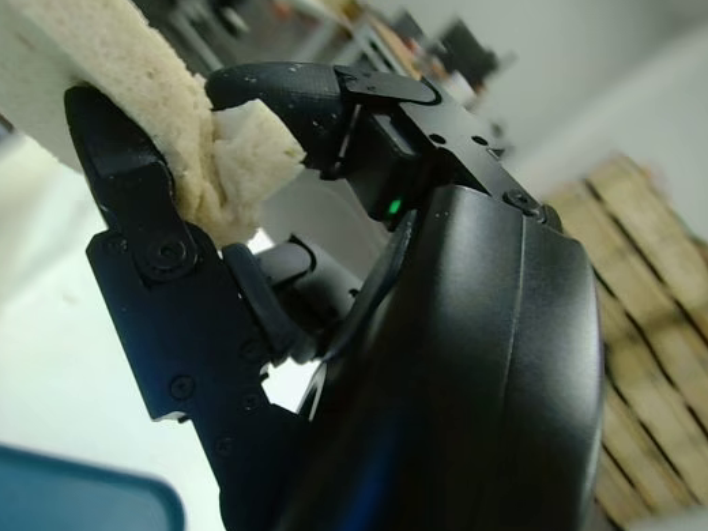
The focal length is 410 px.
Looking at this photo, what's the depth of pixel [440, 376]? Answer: 5.6 cm
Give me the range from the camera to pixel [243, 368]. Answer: 6.9 cm
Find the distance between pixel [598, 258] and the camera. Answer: 285.9 cm
